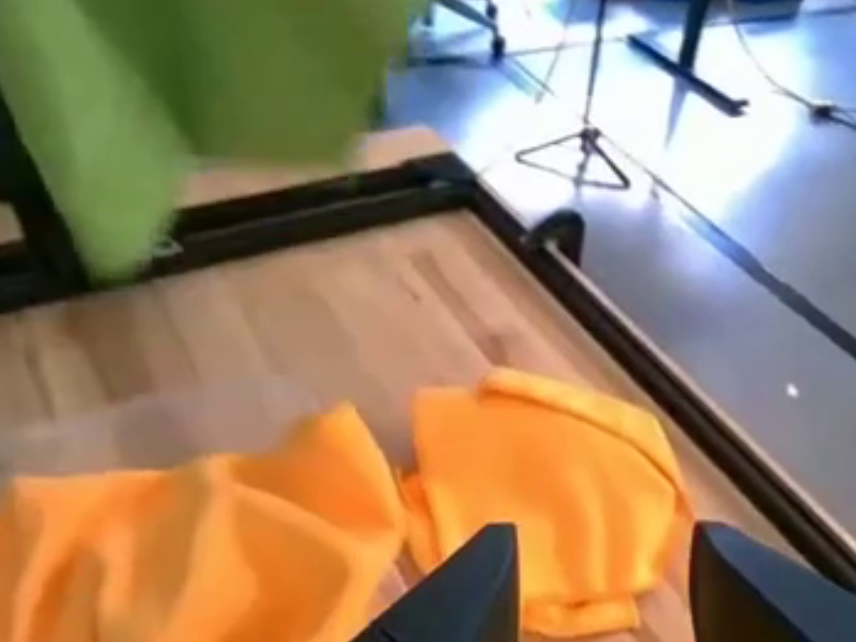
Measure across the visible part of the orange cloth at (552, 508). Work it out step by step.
True size ~ 17.4 cm
Endpoints: (418, 468), (672, 544)
Apparent size = sqrt((672 - 418)**2 + (544 - 468)**2) = 265 px
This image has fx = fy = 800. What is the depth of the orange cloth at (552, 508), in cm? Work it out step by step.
Depth = focal length * true size / apparent size = 800 * 17.4 / 265 = 52.5 cm
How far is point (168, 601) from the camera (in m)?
0.307
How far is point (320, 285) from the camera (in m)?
0.707
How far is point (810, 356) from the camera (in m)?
2.136
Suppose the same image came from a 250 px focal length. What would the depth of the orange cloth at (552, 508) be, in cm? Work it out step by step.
Depth = focal length * true size / apparent size = 250 * 17.4 / 265 = 16.4 cm
